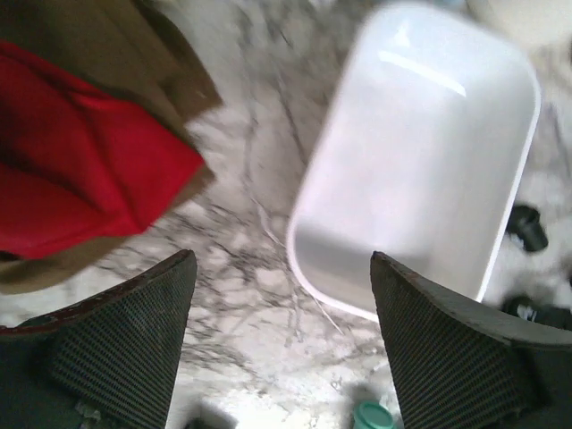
From the camera's view, which side of the gripper, right or left, is opposite the side the green-lidded jar is on? Answer: left
Would shoving the brown cloth at 118,45 leftward bring it closer to the middle of the picture? Answer: no
Should a stitched panorama frame go on the left or right edge to reveal more space on the side of the gripper opposite the green-lidded jar? Answer: left
